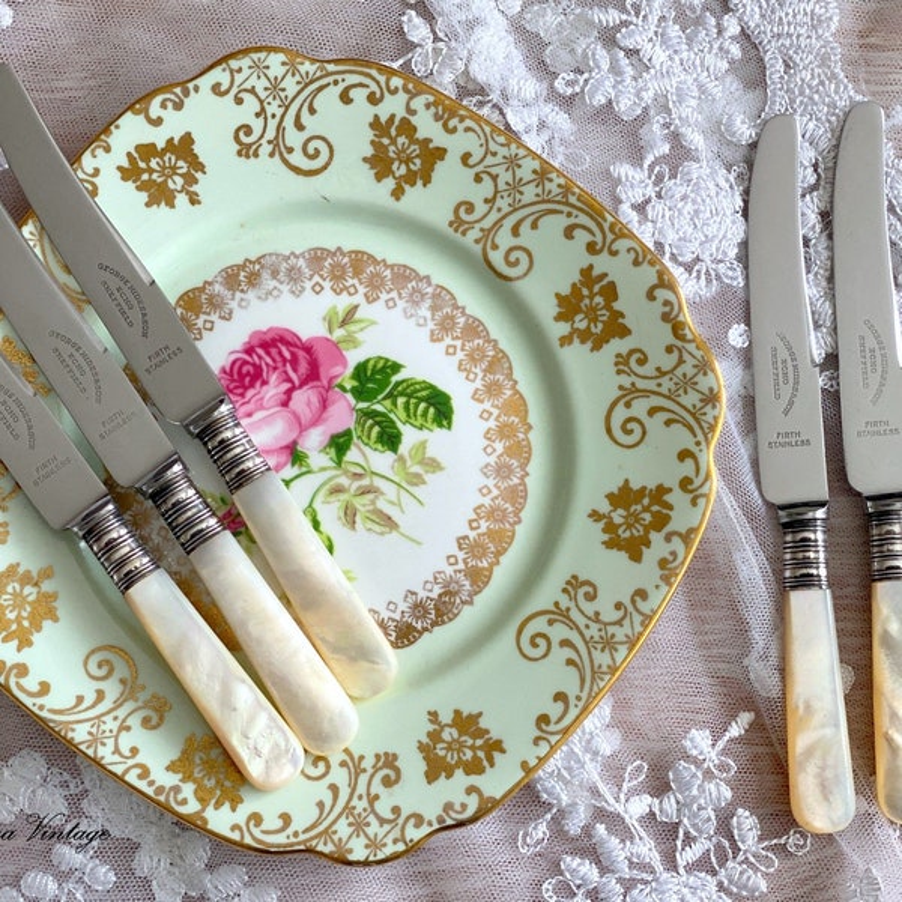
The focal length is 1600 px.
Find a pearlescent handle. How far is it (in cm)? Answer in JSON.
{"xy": [817, 716], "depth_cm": 36.3}
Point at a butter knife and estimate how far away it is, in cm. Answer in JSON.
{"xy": [797, 483], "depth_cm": 37.5}
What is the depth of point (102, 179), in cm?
37.3
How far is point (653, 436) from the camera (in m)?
0.366
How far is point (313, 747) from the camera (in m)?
0.350
